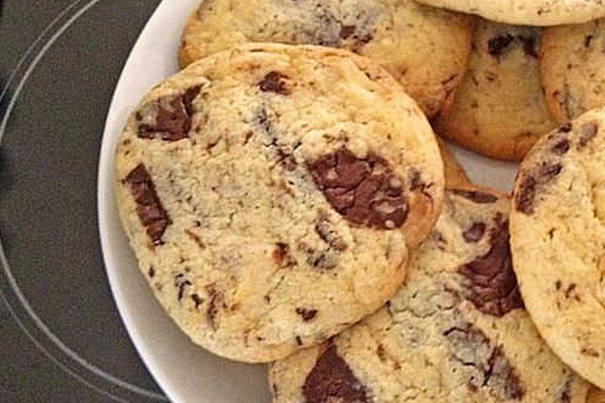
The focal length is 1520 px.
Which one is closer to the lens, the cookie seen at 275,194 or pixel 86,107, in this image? It's the cookie seen at 275,194.
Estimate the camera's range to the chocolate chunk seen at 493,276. 44.1 cm.
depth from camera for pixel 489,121 I'd estimate 48.5 cm.
